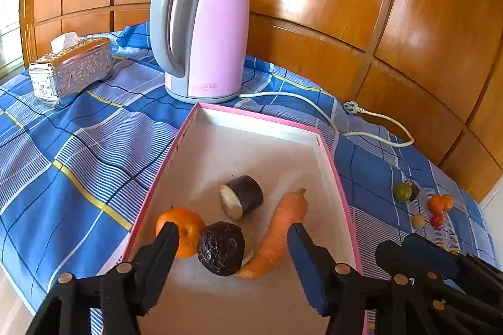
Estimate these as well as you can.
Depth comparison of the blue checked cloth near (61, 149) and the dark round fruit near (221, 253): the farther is the blue checked cloth.
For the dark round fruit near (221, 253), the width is 1.3 inches.
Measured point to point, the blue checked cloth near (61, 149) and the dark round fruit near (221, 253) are 9.7 inches apart.
